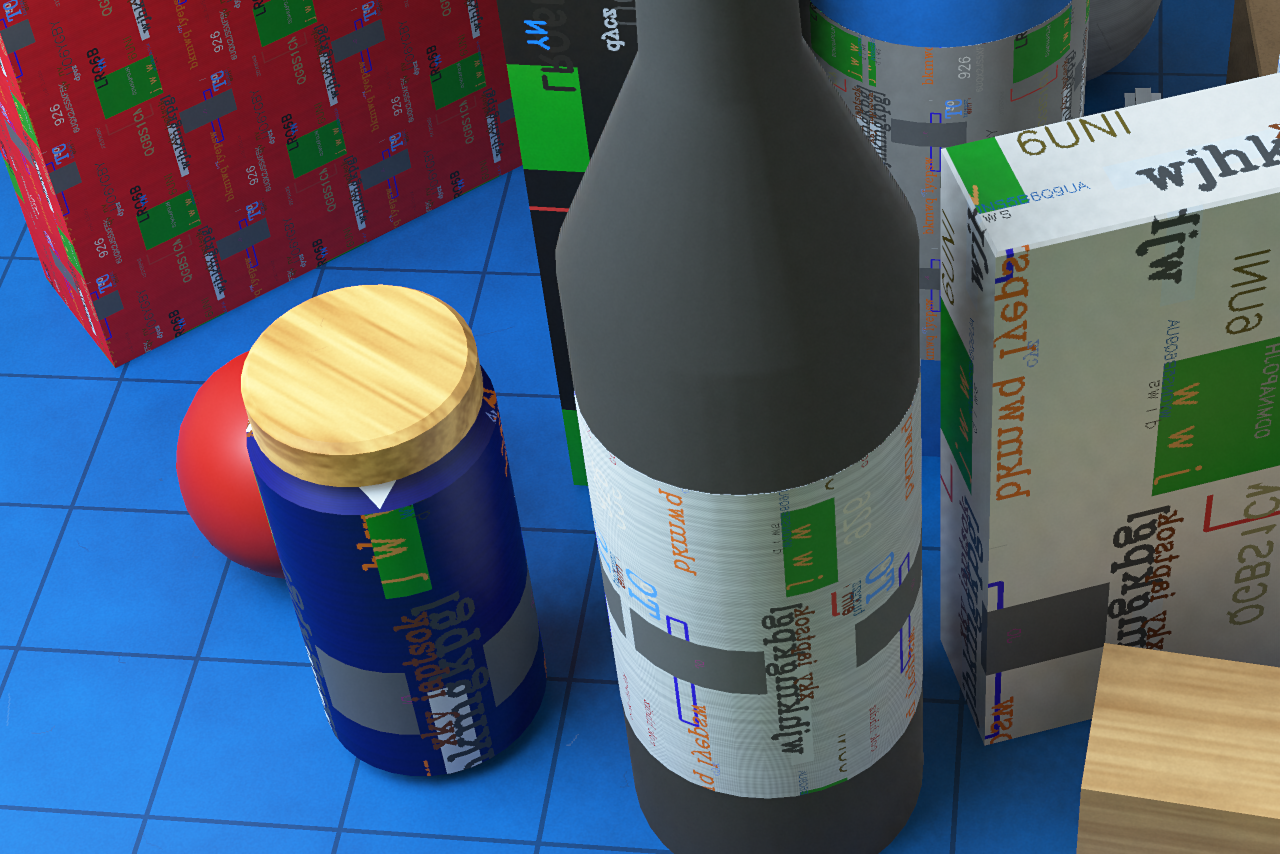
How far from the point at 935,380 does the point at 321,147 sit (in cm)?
21.0

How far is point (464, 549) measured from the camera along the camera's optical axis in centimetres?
60.0

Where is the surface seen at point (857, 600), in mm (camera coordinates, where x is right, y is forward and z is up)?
(49, 555, -39)

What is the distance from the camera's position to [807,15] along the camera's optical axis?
2.094 feet

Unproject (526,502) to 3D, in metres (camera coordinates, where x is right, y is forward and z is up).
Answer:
(-0.033, 0.726, -0.022)

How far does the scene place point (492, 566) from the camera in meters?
0.613

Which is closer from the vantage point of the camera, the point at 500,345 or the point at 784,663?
the point at 784,663

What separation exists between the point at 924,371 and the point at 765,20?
251mm

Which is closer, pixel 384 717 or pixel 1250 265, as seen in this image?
pixel 1250 265

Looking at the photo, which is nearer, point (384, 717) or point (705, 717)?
point (705, 717)

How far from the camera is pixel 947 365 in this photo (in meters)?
0.593

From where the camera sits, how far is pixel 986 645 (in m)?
0.622

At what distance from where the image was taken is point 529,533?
71.7 cm

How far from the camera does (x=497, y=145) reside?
0.816m

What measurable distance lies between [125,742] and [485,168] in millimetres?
239

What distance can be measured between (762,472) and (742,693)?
0.076m

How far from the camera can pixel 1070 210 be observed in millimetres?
532

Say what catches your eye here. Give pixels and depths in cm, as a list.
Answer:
- jar (396,526): 58.3 cm
